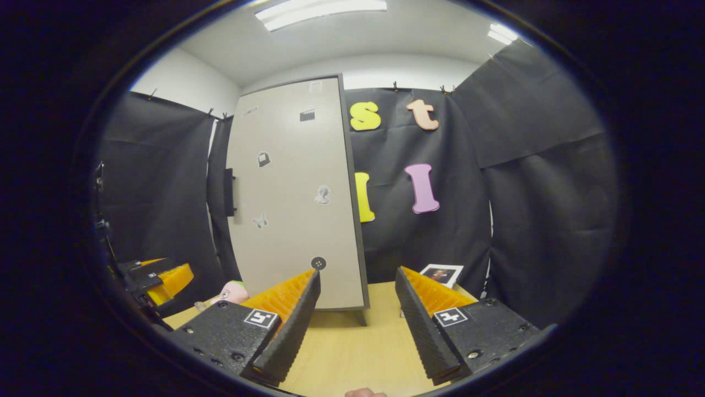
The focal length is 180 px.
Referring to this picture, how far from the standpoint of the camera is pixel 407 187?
917 millimetres

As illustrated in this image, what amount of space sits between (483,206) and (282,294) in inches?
43.16

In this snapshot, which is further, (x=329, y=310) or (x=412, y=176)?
(x=412, y=176)

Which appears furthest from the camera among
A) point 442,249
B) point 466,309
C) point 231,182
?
point 442,249

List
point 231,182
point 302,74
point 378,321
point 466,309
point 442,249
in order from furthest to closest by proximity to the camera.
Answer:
point 302,74
point 442,249
point 378,321
point 231,182
point 466,309

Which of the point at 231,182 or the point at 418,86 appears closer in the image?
the point at 231,182

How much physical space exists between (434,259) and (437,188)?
0.462 metres

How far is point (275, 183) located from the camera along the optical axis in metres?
0.433

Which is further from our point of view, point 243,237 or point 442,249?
point 442,249

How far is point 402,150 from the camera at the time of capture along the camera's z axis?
93.0 cm

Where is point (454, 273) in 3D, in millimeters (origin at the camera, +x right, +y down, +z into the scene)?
(404, 320, 568)

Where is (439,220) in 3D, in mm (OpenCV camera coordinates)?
(479, 115, 891)

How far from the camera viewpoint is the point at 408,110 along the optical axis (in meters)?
0.958

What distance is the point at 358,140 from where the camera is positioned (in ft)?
3.127

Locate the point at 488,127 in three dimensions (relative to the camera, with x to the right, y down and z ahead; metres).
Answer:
(0.763, -0.486, 0.693)

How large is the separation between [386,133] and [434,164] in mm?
351

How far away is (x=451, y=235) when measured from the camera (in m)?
0.878

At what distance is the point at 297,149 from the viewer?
17.09 inches

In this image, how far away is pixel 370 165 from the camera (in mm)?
962

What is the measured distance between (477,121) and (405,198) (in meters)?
0.731

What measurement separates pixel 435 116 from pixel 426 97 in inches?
7.88

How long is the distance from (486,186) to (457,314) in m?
1.064

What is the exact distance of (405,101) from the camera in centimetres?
97.0
